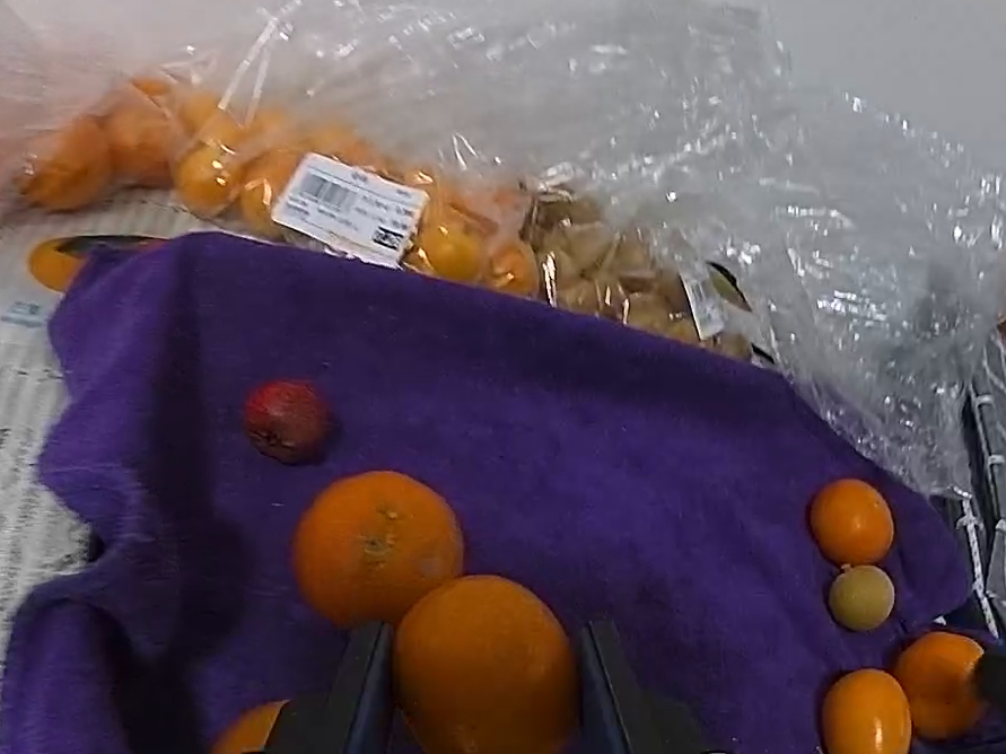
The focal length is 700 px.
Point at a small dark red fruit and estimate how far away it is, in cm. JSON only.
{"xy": [287, 420], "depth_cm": 18.7}
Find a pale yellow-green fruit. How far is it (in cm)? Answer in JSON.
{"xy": [859, 595], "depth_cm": 23.8}
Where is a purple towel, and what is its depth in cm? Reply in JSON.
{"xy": [586, 414], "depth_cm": 26.9}
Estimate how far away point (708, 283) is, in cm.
31.1
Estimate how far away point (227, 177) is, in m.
0.263
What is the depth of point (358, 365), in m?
0.227
